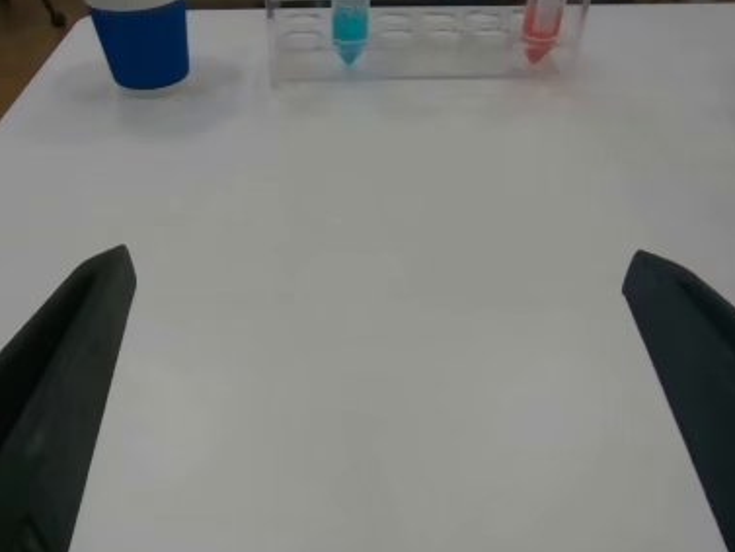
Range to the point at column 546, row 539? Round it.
0.23 m.

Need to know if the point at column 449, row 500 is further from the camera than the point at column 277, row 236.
No.

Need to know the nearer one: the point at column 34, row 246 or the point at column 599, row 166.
The point at column 34, row 246.

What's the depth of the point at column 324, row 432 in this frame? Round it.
0.26 m.

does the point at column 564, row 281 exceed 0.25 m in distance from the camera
Yes.

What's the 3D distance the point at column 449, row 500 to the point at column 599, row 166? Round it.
0.27 m.

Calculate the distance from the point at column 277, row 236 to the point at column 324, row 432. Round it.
0.13 m.

